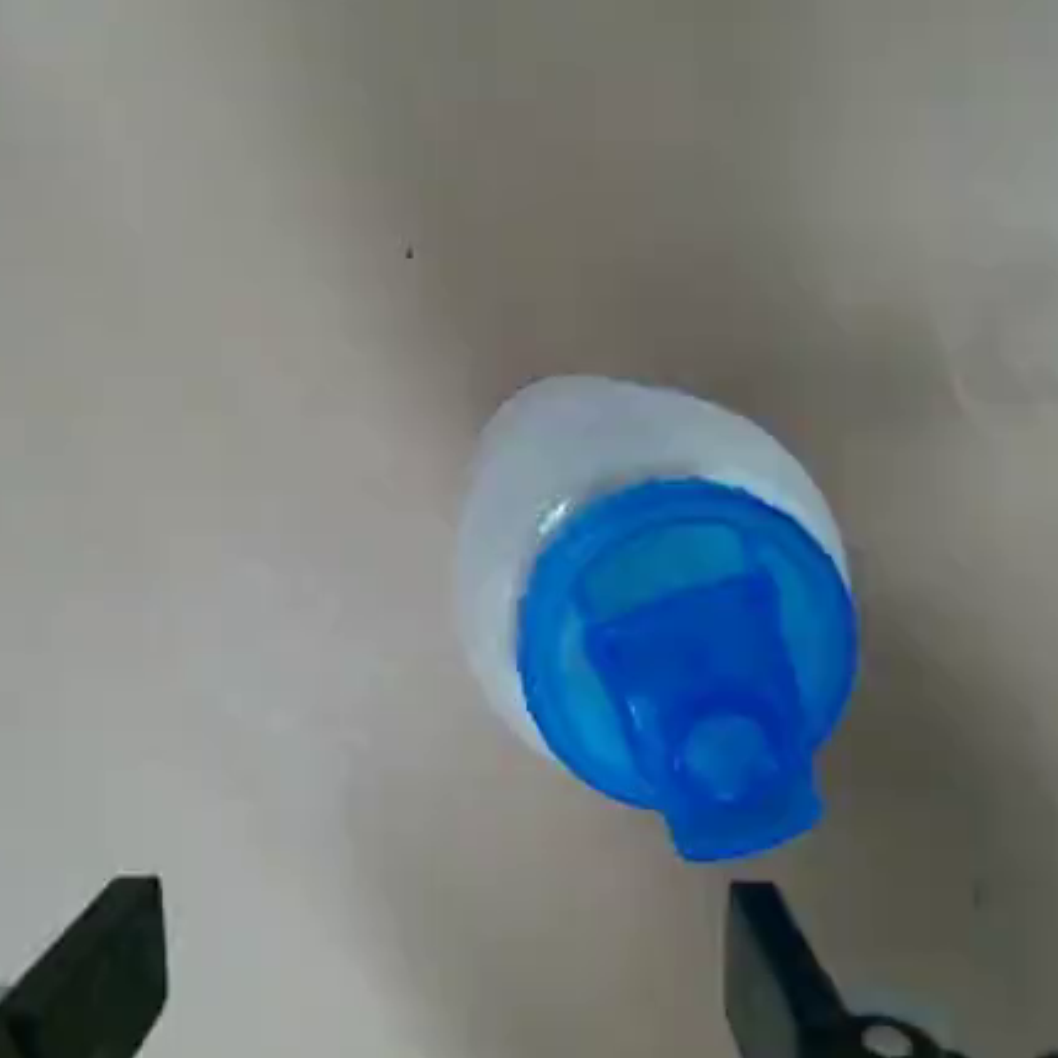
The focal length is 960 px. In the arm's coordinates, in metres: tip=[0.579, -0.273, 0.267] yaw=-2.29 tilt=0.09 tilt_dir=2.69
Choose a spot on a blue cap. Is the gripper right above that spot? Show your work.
Blue cap: pixel (685, 611)
Spot straight below the gripper: (477, 574)
Gap right in the picture ~ 0.040 m
Gap up in the picture ~ 0.043 m (measured in the arm's xy plane; from this camera angle, the point appears below the landing spot)
Picture right, in the arm's axes = (cos(yaw), sin(yaw)) = (cos(-2.29), sin(-2.29)) = (-0.659, -0.752)
Picture up, in the arm's axes = (-sin(yaw), cos(yaw)) = (0.752, -0.659)
Move = gap right * picture right + gap up * picture up = 0.040 * (-0.659, -0.752) + 0.043 * (0.752, -0.659) = (0.006, -0.058) m
Target = tip + move = (0.579, -0.273) + (0.006, -0.058) = (0.585, -0.331) m
Distance to move = sqrt(0.006**2 + (-0.058)**2) = 0.058 m
Lined up (within 0.02 m)? 0.058 >= 0.02, so no
